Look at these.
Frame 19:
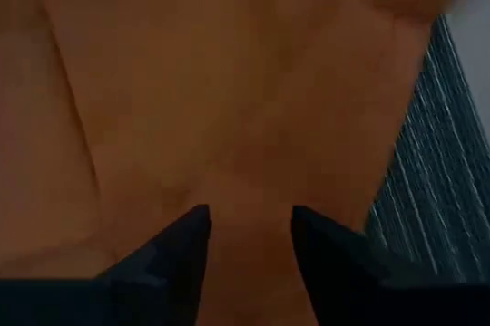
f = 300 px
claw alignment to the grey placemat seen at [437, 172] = right: 8cm, up: 1cm
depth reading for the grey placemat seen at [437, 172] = 12cm
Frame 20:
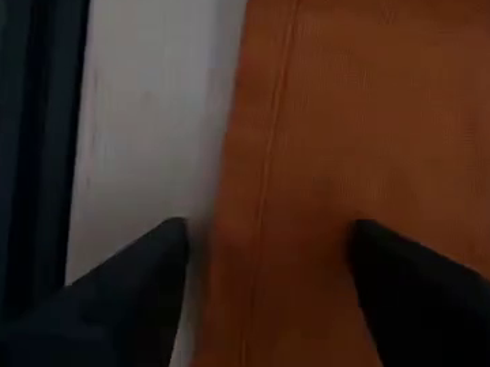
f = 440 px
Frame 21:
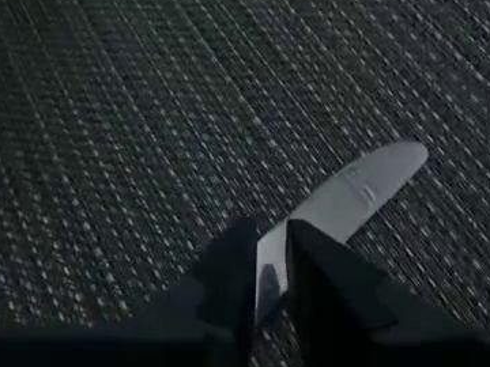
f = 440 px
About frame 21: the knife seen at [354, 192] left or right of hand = right
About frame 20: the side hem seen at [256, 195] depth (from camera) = 10cm
